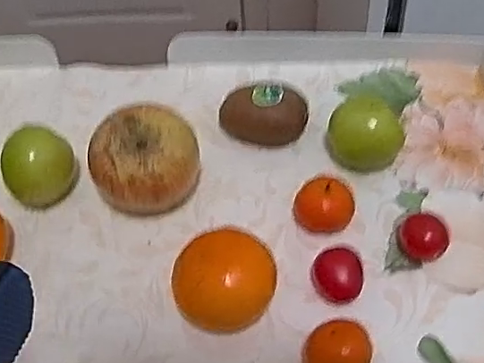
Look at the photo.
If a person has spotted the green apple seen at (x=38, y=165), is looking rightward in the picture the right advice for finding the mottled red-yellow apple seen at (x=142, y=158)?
Yes
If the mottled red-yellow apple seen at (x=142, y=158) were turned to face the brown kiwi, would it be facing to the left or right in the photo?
Right
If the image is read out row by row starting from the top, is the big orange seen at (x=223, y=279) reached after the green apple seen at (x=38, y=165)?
Yes
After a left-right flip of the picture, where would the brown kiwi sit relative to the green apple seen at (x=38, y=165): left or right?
Left
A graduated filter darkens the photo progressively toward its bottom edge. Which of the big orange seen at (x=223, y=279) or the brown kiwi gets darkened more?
The big orange
